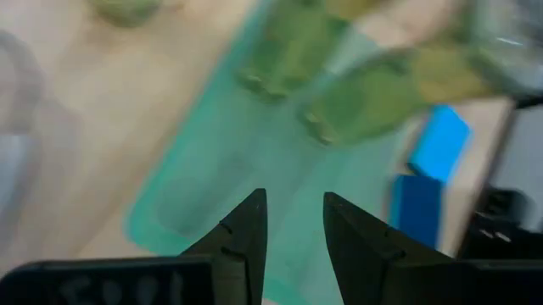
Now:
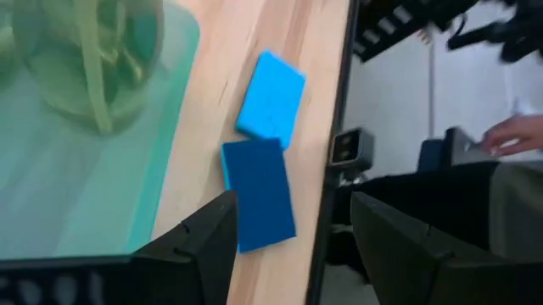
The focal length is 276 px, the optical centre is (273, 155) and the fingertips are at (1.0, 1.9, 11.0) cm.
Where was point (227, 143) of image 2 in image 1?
[403, 175]
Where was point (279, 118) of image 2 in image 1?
[443, 159]
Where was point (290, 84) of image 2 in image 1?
[458, 132]
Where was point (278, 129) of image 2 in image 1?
[440, 170]
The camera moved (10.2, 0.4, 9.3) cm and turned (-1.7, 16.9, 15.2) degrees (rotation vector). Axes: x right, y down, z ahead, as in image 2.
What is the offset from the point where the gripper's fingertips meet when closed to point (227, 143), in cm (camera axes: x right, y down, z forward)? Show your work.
Same point in image 1: (403, 175)
Lens distortion: small
Corrected for the turn = (403, 175) rotated by (1.7, -16.9, -15.2) degrees = (314, 144)
Disparity in x = 314 - 227 = 87 px
Pixels from centre = 314 - 273 = 41 px
Depth = (focal length * move right - pixels from centre * move ahead) / disparity = (276 * 10.2 - 41 * 9.3) / 87 = (2815.2 - 381.3) / 87 = 2433.9 / 87 = 28.0 cm
Right of the camera = (x - centre x) * depth / focal length = (227 - 273) * 28.0 / 276 = -4.7 cm
Down from the camera = (y - centre y) * depth / focal length = (143 - 155) * 28.0 / 276 = -1.2 cm
Offset = (right, down, depth) - fingertips = (-4.7, -1.2, 28.0) - (1.0, 1.9, 11.0) = (-5.7, -3.1, 17.0) cm
If I closed now, would that point be between the fingertips? no
